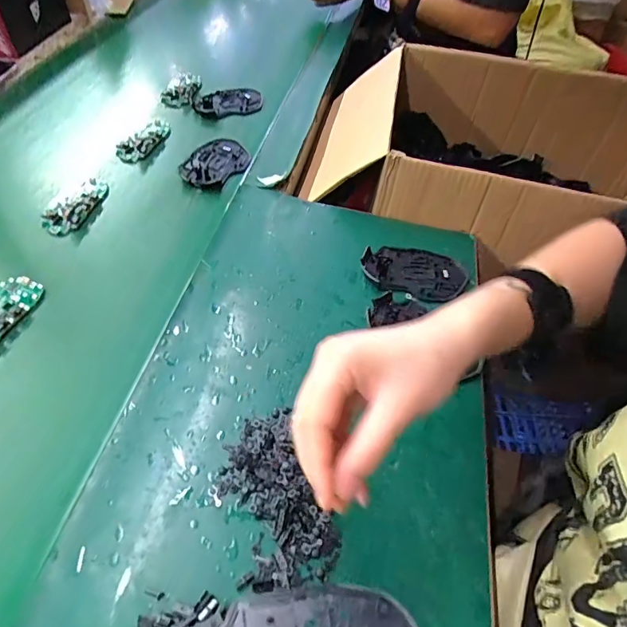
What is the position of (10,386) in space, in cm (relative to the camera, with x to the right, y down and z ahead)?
(-26.1, 6.3, 38.7)

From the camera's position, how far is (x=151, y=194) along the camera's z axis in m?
0.553

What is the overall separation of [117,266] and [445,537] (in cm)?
43.2

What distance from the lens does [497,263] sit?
0.563m

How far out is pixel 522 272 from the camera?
32.8 cm

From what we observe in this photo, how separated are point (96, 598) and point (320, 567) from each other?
14.5cm

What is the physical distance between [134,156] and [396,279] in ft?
1.241

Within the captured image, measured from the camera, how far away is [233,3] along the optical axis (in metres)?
2.042

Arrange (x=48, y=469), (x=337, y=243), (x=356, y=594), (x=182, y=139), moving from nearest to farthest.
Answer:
(x=356, y=594) < (x=48, y=469) < (x=337, y=243) < (x=182, y=139)

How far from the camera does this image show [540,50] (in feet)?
7.016

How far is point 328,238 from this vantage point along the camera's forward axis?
518 mm

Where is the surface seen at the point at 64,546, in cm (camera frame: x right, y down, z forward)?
(-16.8, 15.7, 30.3)

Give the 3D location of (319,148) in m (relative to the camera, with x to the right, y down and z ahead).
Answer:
(0.012, -0.325, 0.887)

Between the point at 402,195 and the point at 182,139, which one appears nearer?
the point at 402,195

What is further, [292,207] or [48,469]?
[292,207]

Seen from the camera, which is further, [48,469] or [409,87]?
[409,87]

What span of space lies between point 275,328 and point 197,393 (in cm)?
9.7

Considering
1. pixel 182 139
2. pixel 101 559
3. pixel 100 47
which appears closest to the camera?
pixel 101 559

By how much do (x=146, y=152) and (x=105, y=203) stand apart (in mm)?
102

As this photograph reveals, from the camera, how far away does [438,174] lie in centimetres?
52.1

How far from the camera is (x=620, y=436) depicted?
258mm

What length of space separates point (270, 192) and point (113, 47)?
1.936 ft

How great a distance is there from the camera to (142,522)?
31.6cm
